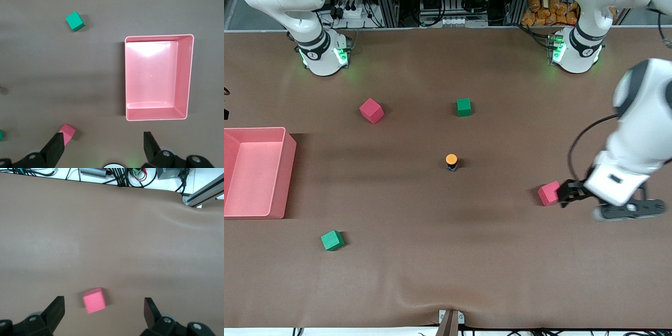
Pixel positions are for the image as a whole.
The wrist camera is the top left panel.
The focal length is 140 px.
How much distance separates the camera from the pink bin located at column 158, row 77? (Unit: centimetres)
About 59.5 cm.

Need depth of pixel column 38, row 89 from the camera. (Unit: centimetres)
About 62.1 cm.

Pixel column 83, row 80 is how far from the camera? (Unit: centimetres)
About 60.6 cm.

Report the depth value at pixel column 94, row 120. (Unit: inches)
About 25.6 in.

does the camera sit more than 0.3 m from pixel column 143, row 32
Yes.

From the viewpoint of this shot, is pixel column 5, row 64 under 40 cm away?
No.

